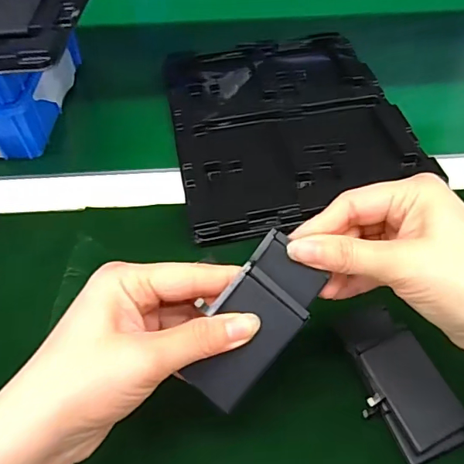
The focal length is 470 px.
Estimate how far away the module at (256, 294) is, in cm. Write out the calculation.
Edge pixels: (297, 262), (193, 386)
True span ≈ 8.3 cm
Span in pixels = √((297 − 193)² + (386 − 262)²) = 162 px
Distance = focal length × true span / span in pixels = 470 × 8.3 / 162 = 24.1 cm
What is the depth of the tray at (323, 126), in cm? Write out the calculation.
Edge pixels: (189, 219), (447, 177)
True span ≈ 26.0 cm
Span in pixels = √((447 − 189)² + (219 − 177)²) = 261 px
Distance = focal length × true span / span in pixels = 470 × 26.0 / 261 = 46.8 cm
